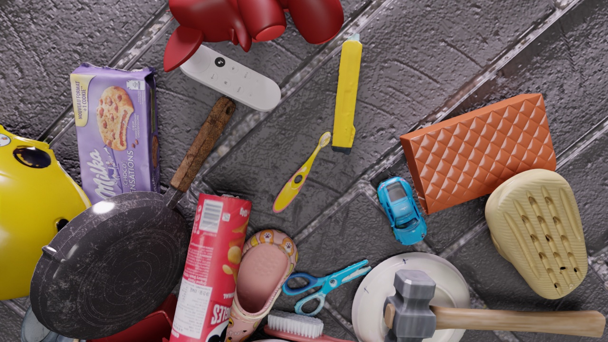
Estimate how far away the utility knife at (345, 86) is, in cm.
56.7
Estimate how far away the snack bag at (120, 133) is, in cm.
55.6
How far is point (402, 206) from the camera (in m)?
0.587
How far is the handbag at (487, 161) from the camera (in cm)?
56.8
